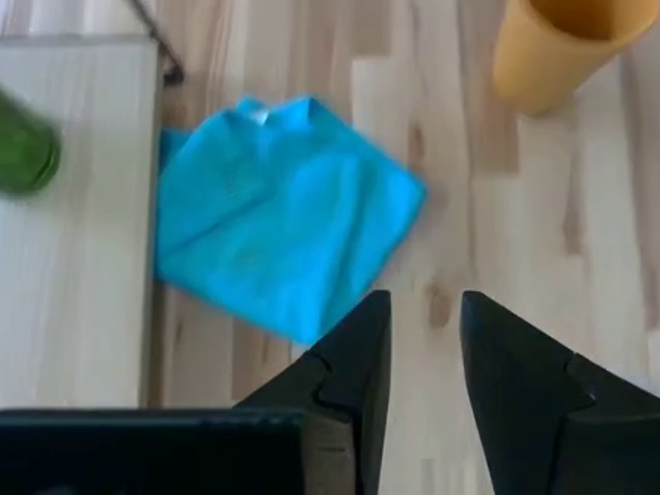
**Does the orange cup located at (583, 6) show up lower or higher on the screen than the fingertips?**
In the photo, the orange cup located at (583, 6) appears higher than the fingertips.

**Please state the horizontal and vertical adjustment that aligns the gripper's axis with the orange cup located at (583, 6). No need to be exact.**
Shift 12 cm right and 9 cm up.

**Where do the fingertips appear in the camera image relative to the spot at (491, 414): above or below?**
In the camera image, the fingertips are above the spot at (491, 414).

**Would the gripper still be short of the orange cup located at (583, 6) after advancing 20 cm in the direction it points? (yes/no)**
yes

